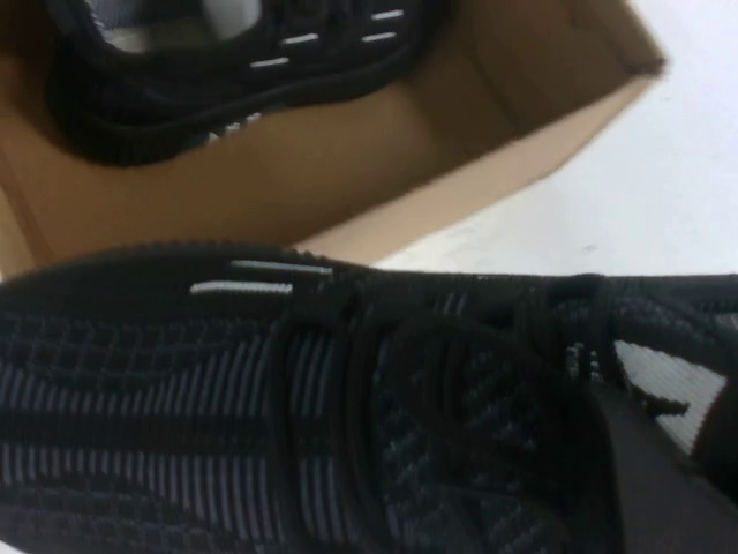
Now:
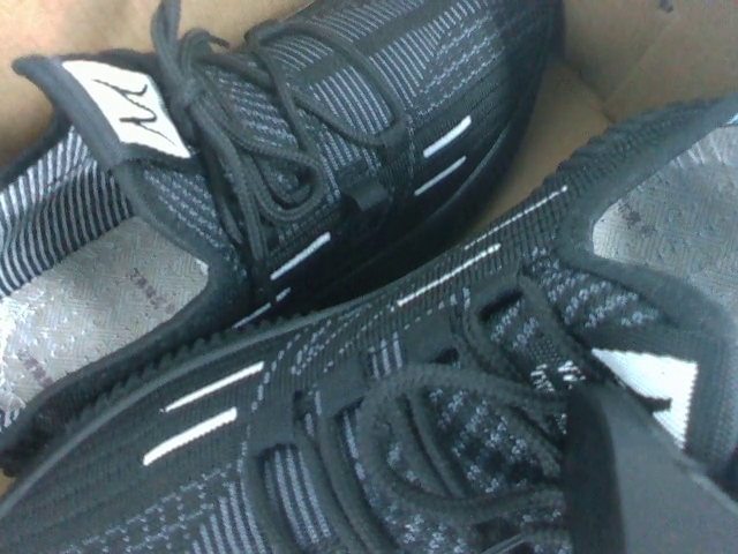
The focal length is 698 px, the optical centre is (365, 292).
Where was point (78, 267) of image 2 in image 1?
[144, 31]
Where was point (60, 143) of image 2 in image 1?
out of view
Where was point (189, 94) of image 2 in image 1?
out of view
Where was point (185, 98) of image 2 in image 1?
out of view
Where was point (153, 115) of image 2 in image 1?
out of view
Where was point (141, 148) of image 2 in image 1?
out of view
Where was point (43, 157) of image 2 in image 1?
out of view
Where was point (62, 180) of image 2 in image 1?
out of view
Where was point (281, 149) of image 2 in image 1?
out of view
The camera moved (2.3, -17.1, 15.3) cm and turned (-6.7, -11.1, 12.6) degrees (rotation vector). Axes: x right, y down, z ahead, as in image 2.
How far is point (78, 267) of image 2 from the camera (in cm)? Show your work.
Same point in image 1: (144, 31)
Lens distortion: small
With the camera's turn undone = (144, 31) rotated by (6.7, 11.1, -12.6) degrees = (219, -10)
Shift in y = -10 − 267 = -277 px
Pixels from centre = -10 − 292 = -302 px
Depth = (focal length × move down − pixels from centre × move ahead) / shift = (698 × (-17.1) − (-302) × 15.3) / (-277) = (-11935.8 − (-4620.6)) / (-277) = -7315.2 / (-277) = 26.4 cm
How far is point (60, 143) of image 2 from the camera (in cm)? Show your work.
Same point in image 1: out of view, so can't triangulate
Estimated depth ≈ 22.3 cm
